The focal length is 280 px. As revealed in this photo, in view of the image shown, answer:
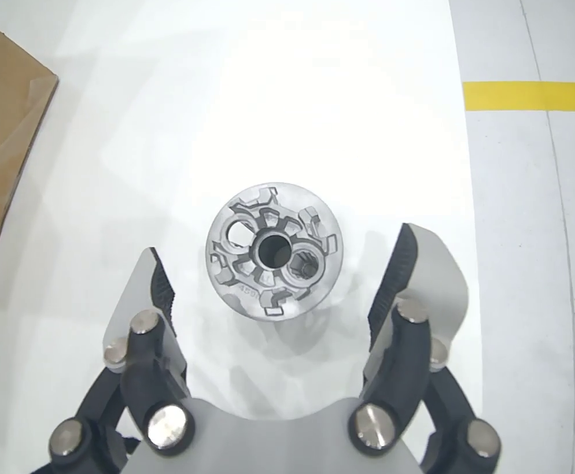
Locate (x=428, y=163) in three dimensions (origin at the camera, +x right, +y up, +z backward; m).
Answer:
(0.085, 0.043, -0.164)

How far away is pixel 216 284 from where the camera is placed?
0.373 ft

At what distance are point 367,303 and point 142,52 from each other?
0.835 feet

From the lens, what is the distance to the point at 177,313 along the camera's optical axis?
178 mm

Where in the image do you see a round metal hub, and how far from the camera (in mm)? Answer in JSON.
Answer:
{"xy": [273, 259], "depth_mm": 119}

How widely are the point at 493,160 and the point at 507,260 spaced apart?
0.270m

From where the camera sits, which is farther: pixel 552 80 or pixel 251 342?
pixel 552 80

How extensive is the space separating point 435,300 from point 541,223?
0.845m

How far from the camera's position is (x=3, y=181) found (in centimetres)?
20.5

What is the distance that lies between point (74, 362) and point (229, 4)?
28.7 cm

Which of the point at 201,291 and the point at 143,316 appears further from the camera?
the point at 201,291

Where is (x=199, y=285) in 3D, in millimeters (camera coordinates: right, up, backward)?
(-56, -32, -178)

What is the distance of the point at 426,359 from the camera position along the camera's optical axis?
71 mm

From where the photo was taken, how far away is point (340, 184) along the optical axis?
171 millimetres

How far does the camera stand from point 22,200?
21.5 centimetres

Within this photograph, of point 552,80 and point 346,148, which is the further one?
point 552,80

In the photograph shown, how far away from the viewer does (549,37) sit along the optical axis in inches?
30.68

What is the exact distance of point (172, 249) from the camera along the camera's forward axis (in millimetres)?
184
